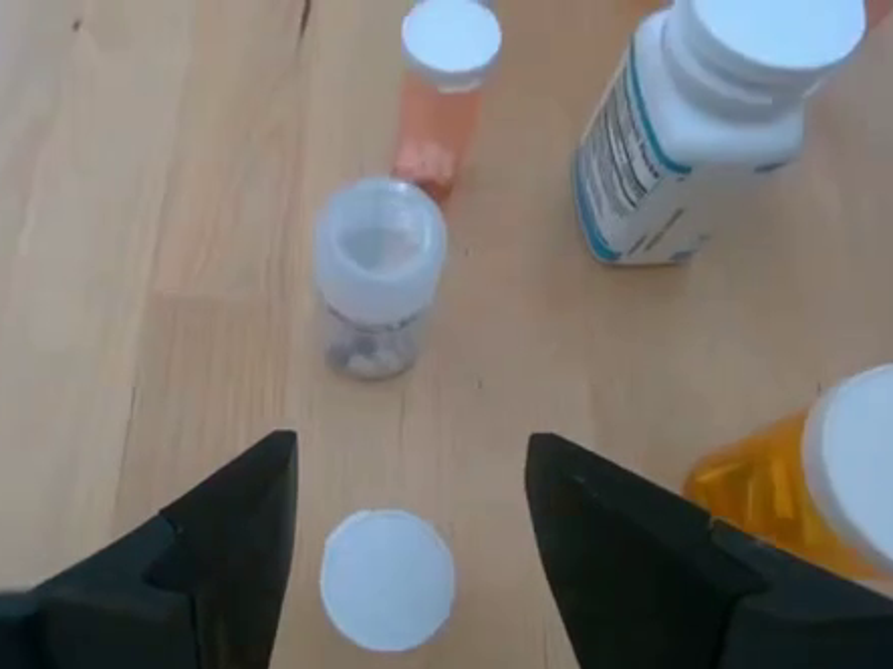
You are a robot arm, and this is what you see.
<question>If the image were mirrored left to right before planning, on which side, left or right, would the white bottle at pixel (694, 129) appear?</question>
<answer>left</answer>
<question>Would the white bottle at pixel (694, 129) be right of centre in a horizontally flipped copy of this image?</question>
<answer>no</answer>
